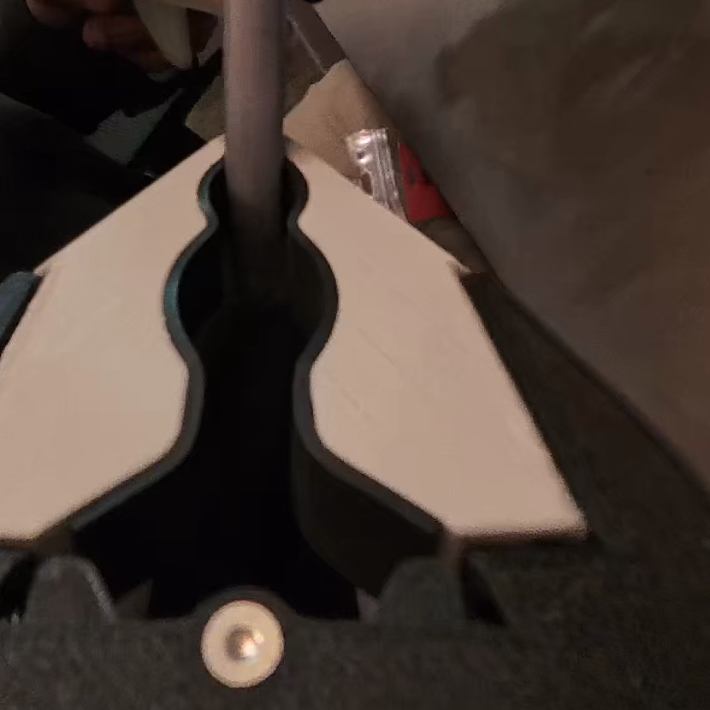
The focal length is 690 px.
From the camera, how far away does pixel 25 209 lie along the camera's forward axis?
269mm

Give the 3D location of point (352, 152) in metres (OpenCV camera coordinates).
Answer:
(-0.002, -0.086, 0.278)

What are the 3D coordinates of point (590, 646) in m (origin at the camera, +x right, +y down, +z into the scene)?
(0.018, 0.022, 0.065)

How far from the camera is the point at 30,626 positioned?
0.183 ft

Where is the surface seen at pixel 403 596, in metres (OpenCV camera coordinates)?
(0.003, 0.019, 0.065)

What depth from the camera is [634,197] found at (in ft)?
0.686

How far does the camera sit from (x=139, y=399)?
0.077 metres

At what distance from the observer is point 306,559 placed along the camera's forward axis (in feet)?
0.910

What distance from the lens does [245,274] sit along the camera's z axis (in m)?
0.122

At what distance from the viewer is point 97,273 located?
92 millimetres

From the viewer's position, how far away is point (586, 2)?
221 mm

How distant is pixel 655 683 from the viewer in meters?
0.064
